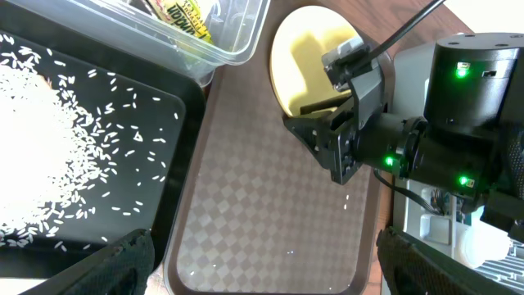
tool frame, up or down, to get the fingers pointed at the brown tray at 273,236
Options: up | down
down
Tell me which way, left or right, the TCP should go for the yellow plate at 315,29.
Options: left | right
right
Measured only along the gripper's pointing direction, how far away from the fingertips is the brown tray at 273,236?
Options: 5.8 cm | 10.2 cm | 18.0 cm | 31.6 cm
18.0 cm
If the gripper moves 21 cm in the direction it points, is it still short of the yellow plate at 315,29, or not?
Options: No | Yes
Yes
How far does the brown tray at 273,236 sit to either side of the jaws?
1.2 cm to the right
